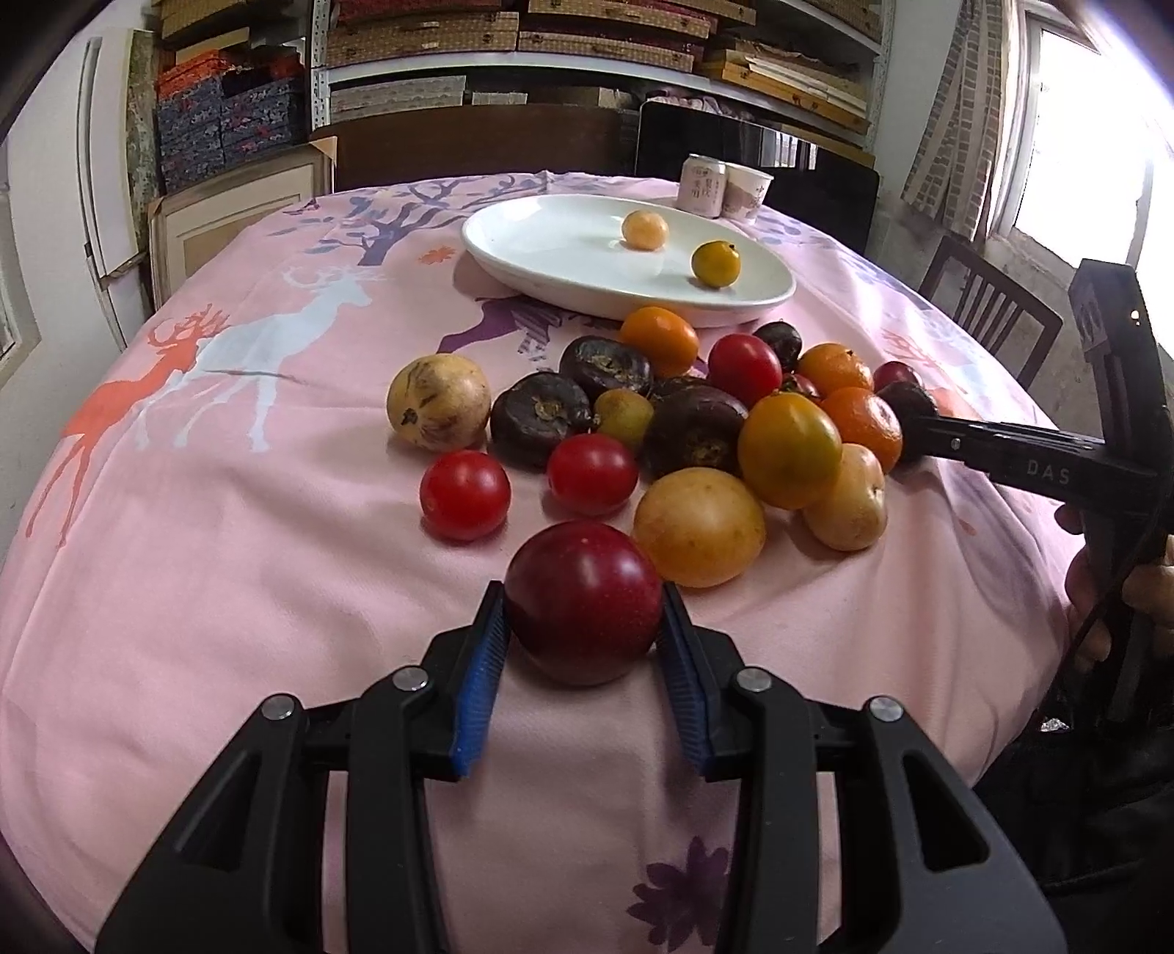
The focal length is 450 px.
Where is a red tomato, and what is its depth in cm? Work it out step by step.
Position in the image: (467, 494)
Endpoints: (421, 505), (509, 485)
Apparent span = √((509 - 421)² + (505 - 485)²) = 90 px
Real span ≈ 2.9 cm
Depth = focal length · real span / apparent span = 450 · 2.9 / 90 = 14.5 cm
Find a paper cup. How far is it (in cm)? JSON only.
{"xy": [748, 187], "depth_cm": 50.6}
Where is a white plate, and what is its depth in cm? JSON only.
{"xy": [556, 249], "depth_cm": 33.9}
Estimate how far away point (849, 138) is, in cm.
110.5
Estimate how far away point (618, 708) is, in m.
0.103
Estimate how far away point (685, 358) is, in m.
0.216
